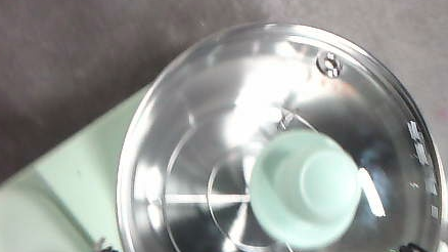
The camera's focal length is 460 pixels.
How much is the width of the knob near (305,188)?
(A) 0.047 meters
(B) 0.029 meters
(A) 0.047 meters
